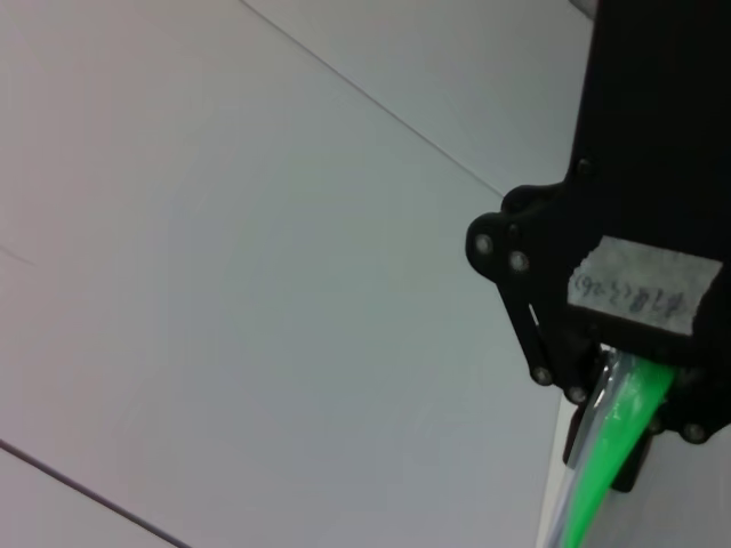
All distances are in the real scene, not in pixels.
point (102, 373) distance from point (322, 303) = 13 cm
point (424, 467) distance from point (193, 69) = 27 cm
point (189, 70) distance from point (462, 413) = 26 cm
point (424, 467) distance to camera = 40 cm
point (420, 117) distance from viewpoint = 49 cm
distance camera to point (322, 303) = 40 cm
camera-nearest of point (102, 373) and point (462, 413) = point (102, 373)
